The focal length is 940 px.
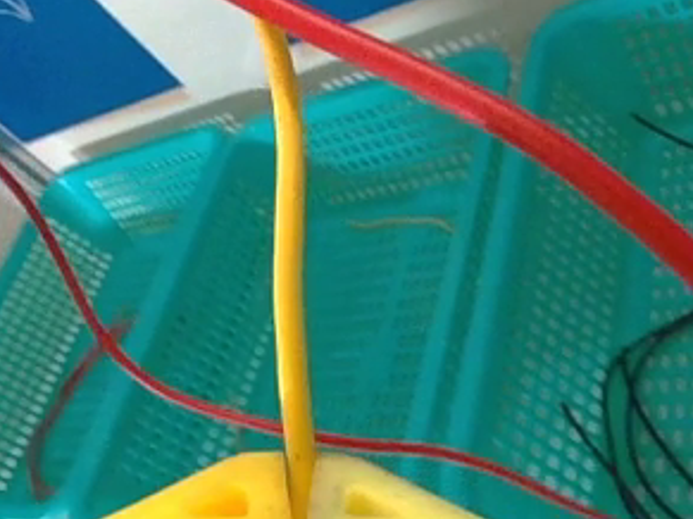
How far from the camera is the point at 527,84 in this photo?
574 millimetres

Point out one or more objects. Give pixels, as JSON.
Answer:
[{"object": "thin yellow-tan wire", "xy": [284, 291]}]

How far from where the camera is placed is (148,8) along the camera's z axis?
743mm

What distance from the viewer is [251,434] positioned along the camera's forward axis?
0.692m

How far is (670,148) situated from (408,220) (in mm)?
200

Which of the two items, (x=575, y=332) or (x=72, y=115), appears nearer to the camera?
(x=575, y=332)

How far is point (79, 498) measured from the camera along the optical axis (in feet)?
1.985

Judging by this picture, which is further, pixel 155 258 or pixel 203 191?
pixel 155 258

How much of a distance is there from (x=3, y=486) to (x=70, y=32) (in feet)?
1.328

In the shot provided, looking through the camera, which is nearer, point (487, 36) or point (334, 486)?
point (334, 486)

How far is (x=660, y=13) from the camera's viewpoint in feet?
1.860

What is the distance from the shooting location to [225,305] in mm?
714

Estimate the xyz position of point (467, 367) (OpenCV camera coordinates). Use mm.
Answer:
(60, 53, 479)

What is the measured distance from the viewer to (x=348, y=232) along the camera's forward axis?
2.507 feet

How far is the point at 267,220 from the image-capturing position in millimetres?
759

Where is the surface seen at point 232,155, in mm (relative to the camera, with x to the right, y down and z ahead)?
(-92, -84, 744)

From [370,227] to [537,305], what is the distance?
25.2cm

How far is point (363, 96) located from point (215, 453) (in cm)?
27.8
